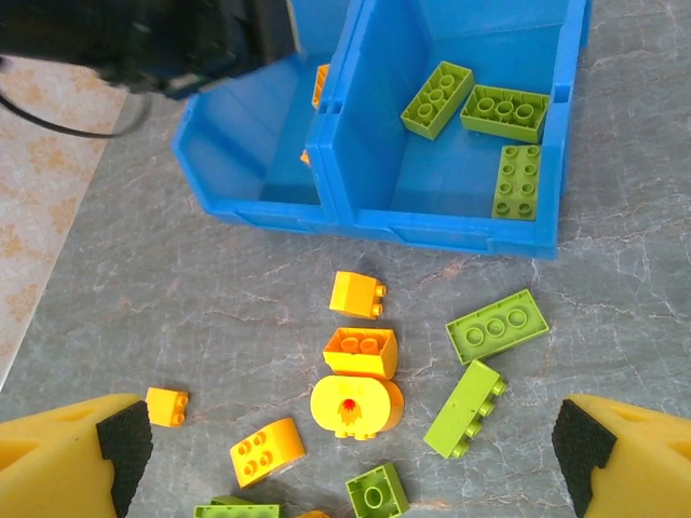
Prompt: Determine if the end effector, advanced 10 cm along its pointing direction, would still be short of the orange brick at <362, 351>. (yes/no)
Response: Yes

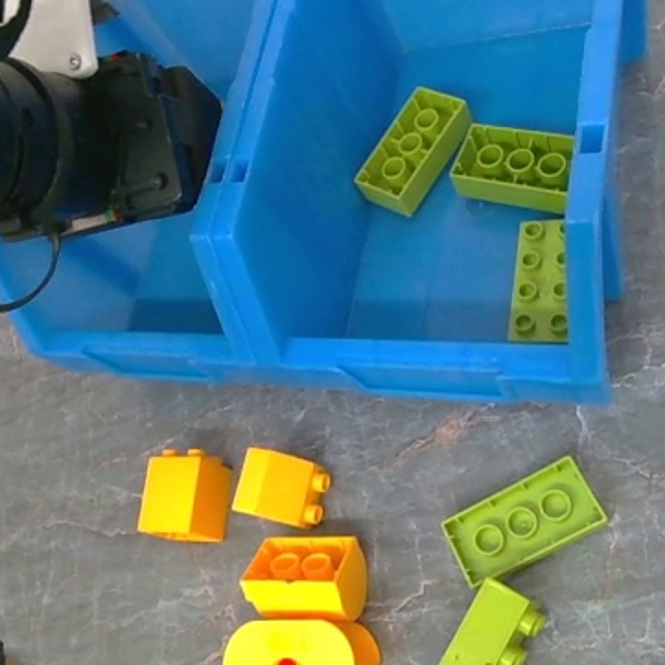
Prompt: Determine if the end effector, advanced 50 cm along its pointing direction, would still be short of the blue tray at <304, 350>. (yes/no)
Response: No

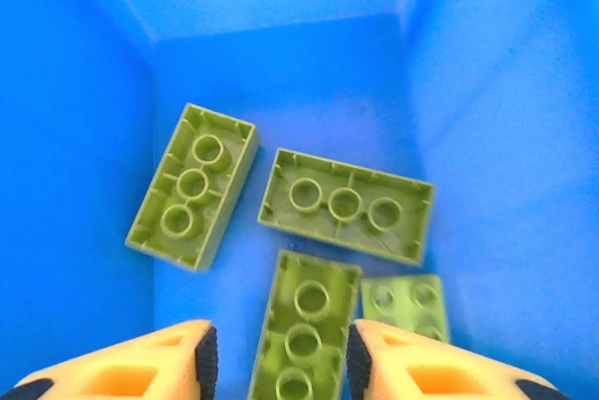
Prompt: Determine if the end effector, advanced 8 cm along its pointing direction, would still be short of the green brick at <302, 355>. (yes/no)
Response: No

